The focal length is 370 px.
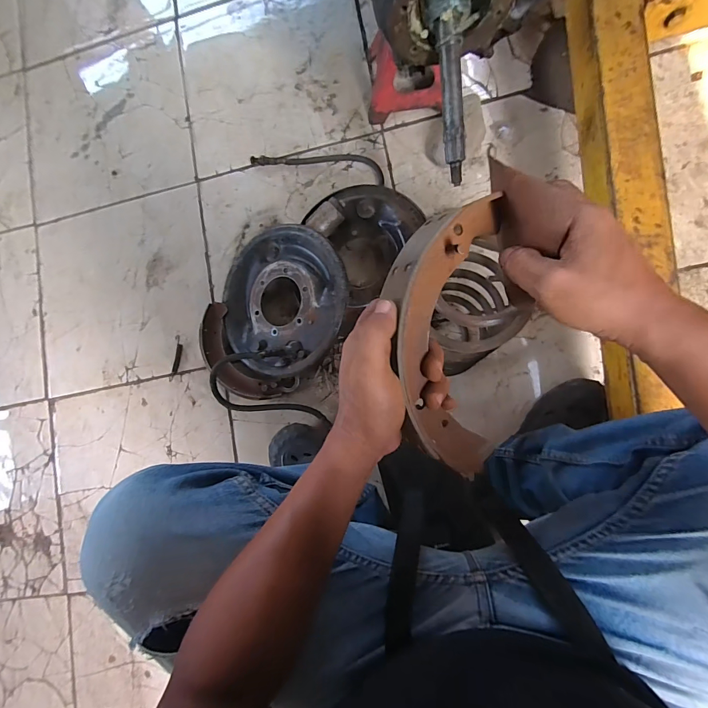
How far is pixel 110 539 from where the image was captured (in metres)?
0.269

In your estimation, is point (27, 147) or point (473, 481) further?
point (27, 147)

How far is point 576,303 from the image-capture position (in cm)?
24.6

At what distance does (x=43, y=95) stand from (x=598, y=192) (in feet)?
3.854

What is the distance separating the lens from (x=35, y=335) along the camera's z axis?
0.805m

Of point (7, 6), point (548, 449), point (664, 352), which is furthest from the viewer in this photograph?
point (7, 6)

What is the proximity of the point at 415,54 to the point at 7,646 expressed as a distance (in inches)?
49.60

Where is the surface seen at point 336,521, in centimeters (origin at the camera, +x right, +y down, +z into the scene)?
(-1.4, 12.7, 27.1)

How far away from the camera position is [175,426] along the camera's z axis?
74.7 centimetres

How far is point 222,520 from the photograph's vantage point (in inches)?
11.97

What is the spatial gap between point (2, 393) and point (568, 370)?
3.739 ft

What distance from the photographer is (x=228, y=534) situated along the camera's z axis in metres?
0.301

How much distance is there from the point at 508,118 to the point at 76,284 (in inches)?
37.97

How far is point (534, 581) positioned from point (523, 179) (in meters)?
0.332

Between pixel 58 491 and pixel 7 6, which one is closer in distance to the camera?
pixel 58 491

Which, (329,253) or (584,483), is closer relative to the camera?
(584,483)

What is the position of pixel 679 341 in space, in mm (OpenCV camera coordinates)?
(197, -7, 229)

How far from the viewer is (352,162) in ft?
2.534

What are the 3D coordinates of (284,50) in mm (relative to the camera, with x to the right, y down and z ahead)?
(-148, -633, 810)

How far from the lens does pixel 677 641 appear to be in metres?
0.279

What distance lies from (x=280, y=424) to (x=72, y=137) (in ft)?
2.666

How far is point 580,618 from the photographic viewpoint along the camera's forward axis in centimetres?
29.7

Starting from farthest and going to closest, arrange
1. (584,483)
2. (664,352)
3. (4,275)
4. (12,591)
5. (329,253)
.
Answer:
(4,275) > (12,591) > (329,253) > (584,483) > (664,352)
